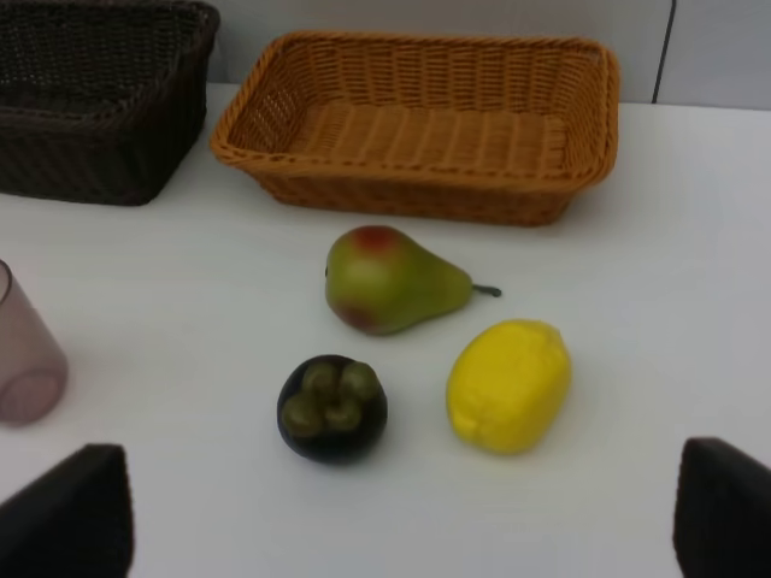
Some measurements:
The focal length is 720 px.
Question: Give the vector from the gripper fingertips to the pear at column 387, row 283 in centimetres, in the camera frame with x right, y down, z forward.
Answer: (-0.3, -3.8, 33.2)

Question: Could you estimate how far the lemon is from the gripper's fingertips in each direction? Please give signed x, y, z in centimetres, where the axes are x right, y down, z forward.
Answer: (6.5, 1.6, 27.8)

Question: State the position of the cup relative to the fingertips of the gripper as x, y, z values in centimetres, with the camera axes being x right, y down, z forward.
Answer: (-21.8, 1.2, 32.5)

